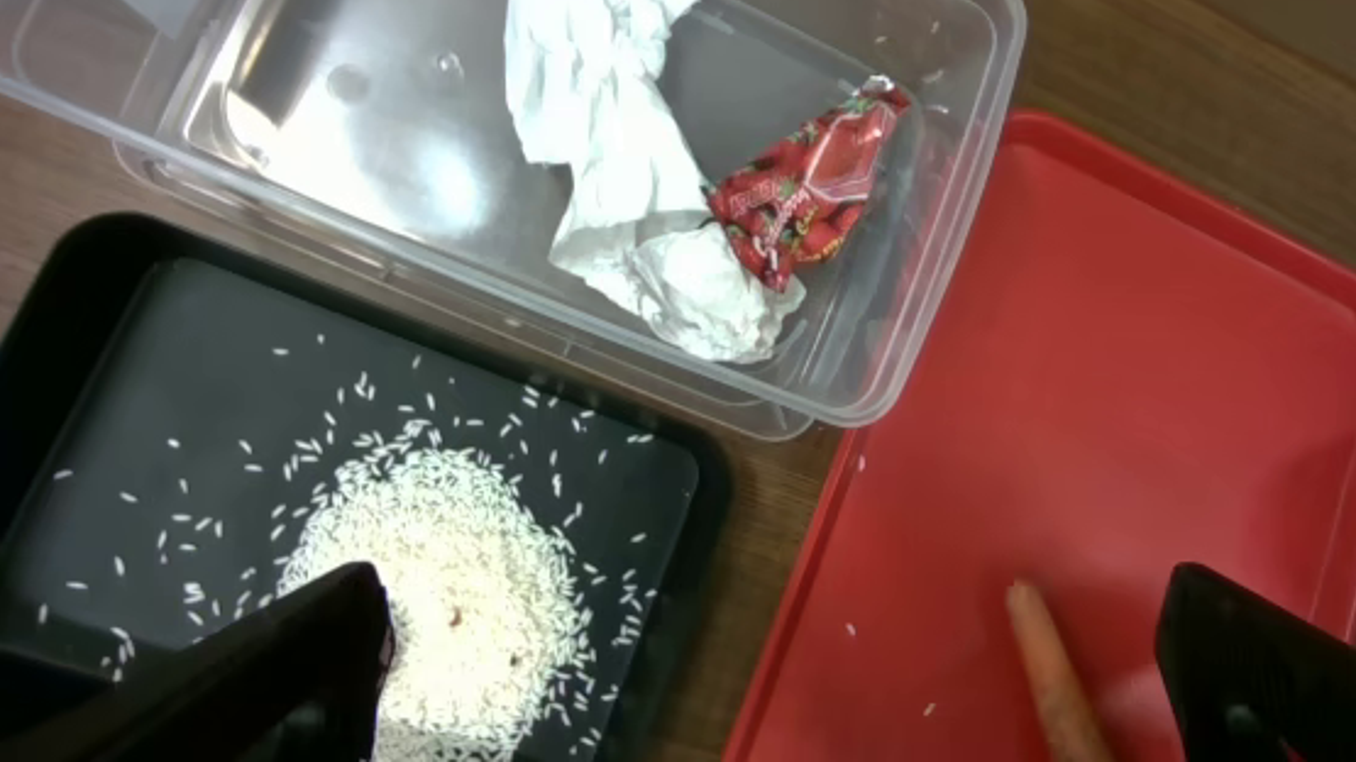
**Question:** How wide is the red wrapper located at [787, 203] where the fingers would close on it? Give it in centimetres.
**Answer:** 5.0cm.

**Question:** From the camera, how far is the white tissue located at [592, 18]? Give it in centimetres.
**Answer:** 33.4cm.

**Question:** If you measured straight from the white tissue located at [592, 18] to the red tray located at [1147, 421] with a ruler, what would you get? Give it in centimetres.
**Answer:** 33.6cm.

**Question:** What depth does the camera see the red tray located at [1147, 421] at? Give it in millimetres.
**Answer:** 415mm.

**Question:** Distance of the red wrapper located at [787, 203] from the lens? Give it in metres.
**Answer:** 0.354m.

